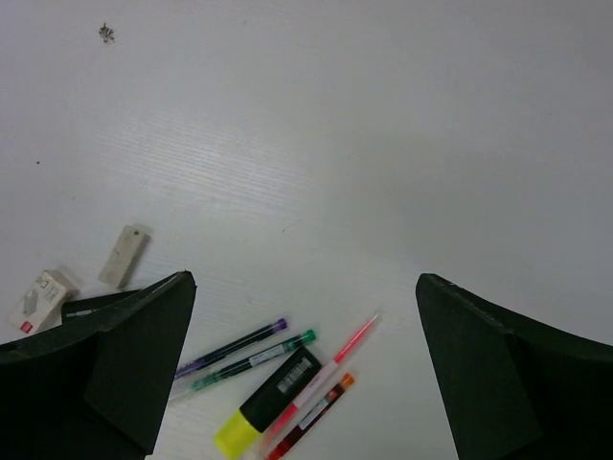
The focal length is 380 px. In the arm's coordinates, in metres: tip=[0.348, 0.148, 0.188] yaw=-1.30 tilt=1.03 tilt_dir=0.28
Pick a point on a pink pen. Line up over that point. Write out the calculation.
Pink pen: at (340, 359)
Where the gripper would land: (309, 289)
Gap right in the picture ≈ 0.025 m
Gap up in the picture ≈ -0.058 m
Picture right, in the arm's axes = (cos(yaw), sin(yaw)) = (cos(-1.30), sin(-1.30)) = (0.267, -0.964)
Picture up, in the arm's axes = (-sin(yaw), cos(yaw)) = (0.964, 0.267)
Move = gap right × picture right + gap up × picture up = 0.025 × (0.267, -0.964) + (-0.058) × (0.964, 0.267) = (-0.049, -0.040) m
Goal = tip + move = (0.348, 0.148) + (-0.049, -0.040) = (0.299, 0.108) m
Distance to move = √((-0.049)² + (-0.040)²) = 0.063 m
Lined up to begin with (within 0.02 m)? 0.063 ≥ 0.02, so no
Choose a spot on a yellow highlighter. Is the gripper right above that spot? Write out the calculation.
Yellow highlighter: at (268, 402)
Where the gripper would land: (309, 289)
Gap right in the picture ≈ -0.033 m
Gap up in the picture ≈ -0.090 m
Picture right, in the arm's axes = (cos(yaw), sin(yaw)) = (cos(-1.30), sin(-1.30)) = (0.267, -0.964)
Picture up, in the arm's axes = (-sin(yaw), cos(yaw)) = (0.964, 0.267)
Move = gap right × picture right + gap up × picture up = -0.033 × (0.267, -0.964) + (-0.090) × (0.964, 0.267) = (-0.096, 0.008) m
Goal = tip + move = (0.348, 0.148) + (-0.096, 0.008) = (0.252, 0.156) m
Distance to move = √((-0.096)² + 0.008²) = 0.096 m
Lined up (within 0.02 m)? 0.096 ≥ 0.02, so no
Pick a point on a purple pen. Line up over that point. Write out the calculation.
Purple pen: at (235, 347)
Where the gripper would land: (309, 289)
Gap right in the picture ≈ -0.063 m
Gap up in the picture ≈ -0.048 m
Picture right, in the arm's axes = (cos(yaw), sin(yaw)) = (cos(-1.30), sin(-1.30)) = (0.267, -0.964)
Picture up, in the arm's axes = (-sin(yaw), cos(yaw)) = (0.964, 0.267)
Move = gap right × picture right + gap up × picture up = -0.063 × (0.267, -0.964) + (-0.048) × (0.964, 0.267) = (-0.063, 0.048) m
Goal = tip + move = (0.348, 0.148) + (-0.063, 0.048) = (0.285, 0.196) m
Distance to move = √((-0.063)² + 0.048²) = 0.079 m
Lined up to begin with (within 0.02 m)? 0.079 ≥ 0.02, so no
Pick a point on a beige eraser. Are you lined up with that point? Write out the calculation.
Beige eraser: at (124, 256)
Where the gripper would land: (309, 289)
Gap right in the picture ≈ -0.162 m
Gap up in the picture ≈ 0.029 m
Picture right, in the arm's axes = (cos(yaw), sin(yaw)) = (cos(-1.30), sin(-1.30)) = (0.267, -0.964)
Picture up, in the arm's axes = (-sin(yaw), cos(yaw)) = (0.964, 0.267)
Move = gap right × picture right + gap up × picture up = -0.162 × (0.267, -0.964) + 0.029 × (0.964, 0.267) = (-0.015, 0.164) m
Goal = tip + move = (0.348, 0.148) + (-0.015, 0.164) = (0.333, 0.312) m
Distance to move = √((-0.015)² + 0.164²) = 0.165 m
Lined up (within 0.02 m)? 0.165 ≥ 0.02, so no
